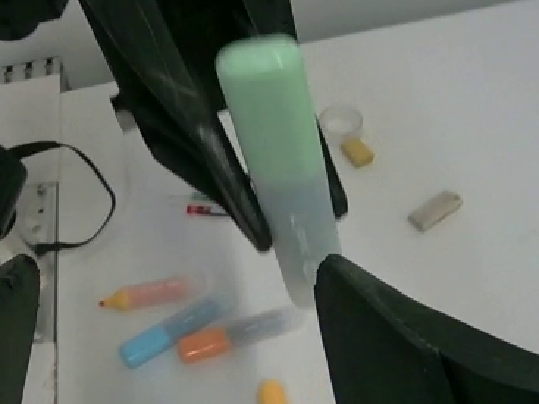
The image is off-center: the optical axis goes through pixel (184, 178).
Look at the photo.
1. What would the camera-frame (x forward, y left, z up) coordinates of the yellow eraser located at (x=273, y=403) be, in cm, if you shifted the origin to the gripper's fingertips?
32.8, -7.6, -16.3
